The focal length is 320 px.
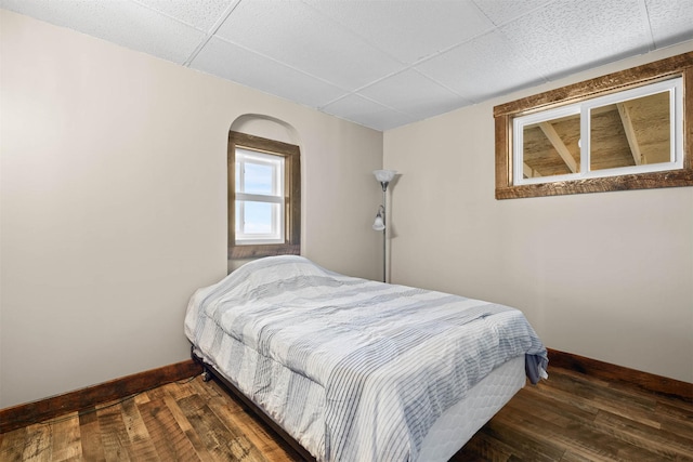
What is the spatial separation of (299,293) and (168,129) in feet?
4.98

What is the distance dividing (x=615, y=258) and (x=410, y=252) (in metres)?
1.79

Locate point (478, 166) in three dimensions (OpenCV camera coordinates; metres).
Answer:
(1.27, -0.63, 3.05)

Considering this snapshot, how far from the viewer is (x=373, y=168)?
149 inches

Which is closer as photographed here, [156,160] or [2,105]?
[2,105]

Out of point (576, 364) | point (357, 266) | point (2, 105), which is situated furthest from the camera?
point (357, 266)

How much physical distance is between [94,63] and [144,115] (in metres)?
0.38

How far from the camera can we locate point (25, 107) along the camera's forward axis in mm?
1787

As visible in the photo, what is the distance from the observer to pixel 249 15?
182 centimetres

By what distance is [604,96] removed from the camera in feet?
7.89

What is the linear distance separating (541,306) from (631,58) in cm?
195

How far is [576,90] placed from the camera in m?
2.47

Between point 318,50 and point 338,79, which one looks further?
point 338,79

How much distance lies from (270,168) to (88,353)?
1953 mm

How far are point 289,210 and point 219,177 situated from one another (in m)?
0.77

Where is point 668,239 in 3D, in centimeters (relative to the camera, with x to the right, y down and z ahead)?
(217, 6, 213)

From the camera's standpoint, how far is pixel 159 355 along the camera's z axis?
2.25m

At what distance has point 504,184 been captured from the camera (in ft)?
9.41

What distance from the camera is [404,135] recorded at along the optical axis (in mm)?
3666

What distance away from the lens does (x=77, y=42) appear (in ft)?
6.39

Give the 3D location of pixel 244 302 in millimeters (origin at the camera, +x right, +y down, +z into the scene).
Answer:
(-677, 473, 2094)

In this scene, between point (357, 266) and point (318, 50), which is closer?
point (318, 50)

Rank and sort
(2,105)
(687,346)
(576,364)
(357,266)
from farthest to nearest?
(357,266) → (576,364) → (687,346) → (2,105)
